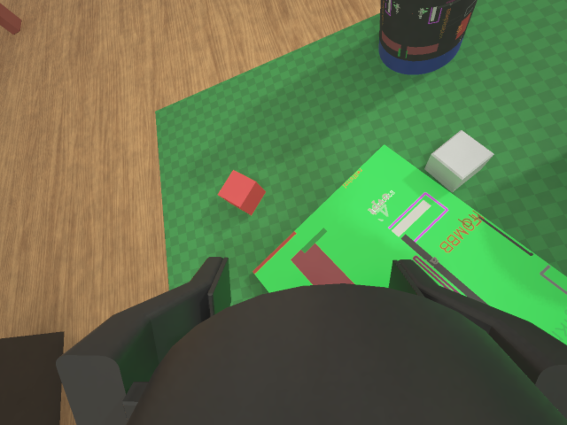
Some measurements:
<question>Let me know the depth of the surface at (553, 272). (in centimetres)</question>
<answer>17 centimetres.</answer>
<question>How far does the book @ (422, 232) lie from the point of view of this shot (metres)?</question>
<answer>0.19 metres.</answer>
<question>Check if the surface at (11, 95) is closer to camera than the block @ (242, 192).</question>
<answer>No.</answer>
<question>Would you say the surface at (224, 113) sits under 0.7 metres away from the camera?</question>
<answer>Yes.</answer>
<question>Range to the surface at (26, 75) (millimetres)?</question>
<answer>1881 millimetres.</answer>
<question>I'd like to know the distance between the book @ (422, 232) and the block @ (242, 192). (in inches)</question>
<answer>5 inches.</answer>
